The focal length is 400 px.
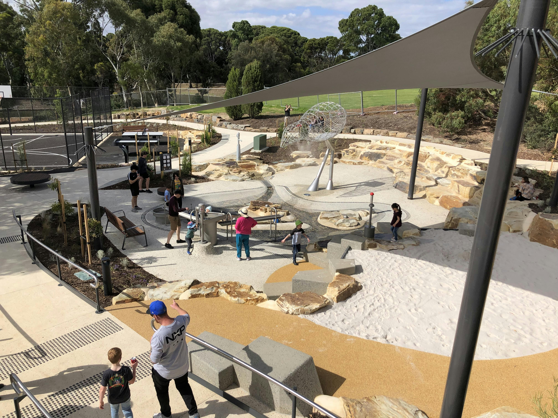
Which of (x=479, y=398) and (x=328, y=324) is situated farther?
(x=328, y=324)

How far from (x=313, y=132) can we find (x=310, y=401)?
44.1ft

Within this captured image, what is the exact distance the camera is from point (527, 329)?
271 inches

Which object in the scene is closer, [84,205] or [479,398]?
[479,398]

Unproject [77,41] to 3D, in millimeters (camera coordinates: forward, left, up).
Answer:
(44094, 22105, 18386)

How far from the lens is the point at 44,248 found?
9.56m

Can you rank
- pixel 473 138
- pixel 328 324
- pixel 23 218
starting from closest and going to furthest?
1. pixel 328 324
2. pixel 23 218
3. pixel 473 138

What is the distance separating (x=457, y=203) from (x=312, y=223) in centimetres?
510

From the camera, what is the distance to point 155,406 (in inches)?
189

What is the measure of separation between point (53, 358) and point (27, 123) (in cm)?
3442

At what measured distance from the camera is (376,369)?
5773mm

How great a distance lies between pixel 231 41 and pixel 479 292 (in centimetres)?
7218

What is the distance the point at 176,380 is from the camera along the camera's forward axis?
4.40m

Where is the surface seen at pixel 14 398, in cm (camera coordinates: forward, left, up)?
(399, 262, -188)

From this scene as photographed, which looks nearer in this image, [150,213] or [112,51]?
[150,213]

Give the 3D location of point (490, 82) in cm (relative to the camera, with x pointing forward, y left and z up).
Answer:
(851, -448, 267)

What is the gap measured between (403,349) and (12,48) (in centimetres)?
5697

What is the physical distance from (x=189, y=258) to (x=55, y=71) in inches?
1555

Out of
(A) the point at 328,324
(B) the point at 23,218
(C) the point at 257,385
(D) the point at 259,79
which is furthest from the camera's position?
(D) the point at 259,79

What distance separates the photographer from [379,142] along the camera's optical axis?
830 inches

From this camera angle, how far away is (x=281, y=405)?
15.4 ft

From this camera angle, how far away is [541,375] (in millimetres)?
5766

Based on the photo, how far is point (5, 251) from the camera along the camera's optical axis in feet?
30.6
